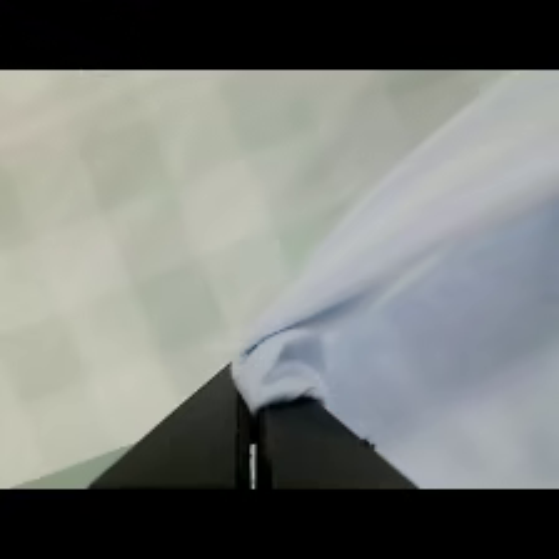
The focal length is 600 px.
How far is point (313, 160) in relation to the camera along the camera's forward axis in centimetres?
29.8

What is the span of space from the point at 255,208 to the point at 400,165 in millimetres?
73

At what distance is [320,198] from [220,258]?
0.191ft

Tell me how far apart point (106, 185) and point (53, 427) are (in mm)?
130

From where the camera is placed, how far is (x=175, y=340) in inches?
12.08

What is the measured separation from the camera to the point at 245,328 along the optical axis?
304 millimetres

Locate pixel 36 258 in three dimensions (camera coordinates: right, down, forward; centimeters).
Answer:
(-11.7, -1.6, 31.2)

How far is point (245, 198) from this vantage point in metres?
0.30

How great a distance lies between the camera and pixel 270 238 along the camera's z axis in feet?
0.99

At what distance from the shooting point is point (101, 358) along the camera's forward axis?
0.31 m

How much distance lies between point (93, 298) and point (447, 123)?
0.20 meters

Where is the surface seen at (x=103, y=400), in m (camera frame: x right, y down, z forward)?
(-0.081, 0.058, 0.312)

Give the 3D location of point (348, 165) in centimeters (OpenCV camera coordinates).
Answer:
(4.3, -6.1, 29.7)

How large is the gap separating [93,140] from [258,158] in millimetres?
86

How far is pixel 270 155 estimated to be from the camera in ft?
0.98

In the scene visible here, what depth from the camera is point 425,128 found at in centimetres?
29.3

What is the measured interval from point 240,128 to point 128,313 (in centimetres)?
11.0

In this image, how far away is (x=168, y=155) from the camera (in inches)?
12.00
